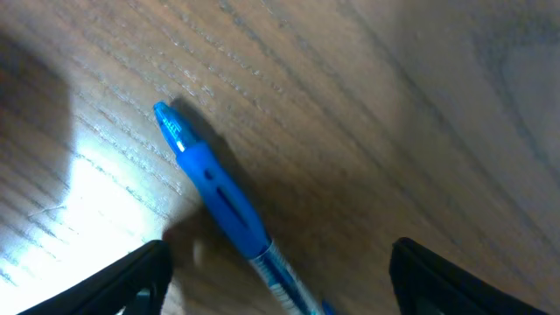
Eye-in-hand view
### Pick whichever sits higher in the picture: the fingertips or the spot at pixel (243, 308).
the fingertips

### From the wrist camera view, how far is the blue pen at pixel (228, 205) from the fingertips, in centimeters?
~2.5 cm

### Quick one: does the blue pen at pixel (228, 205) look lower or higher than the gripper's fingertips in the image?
higher

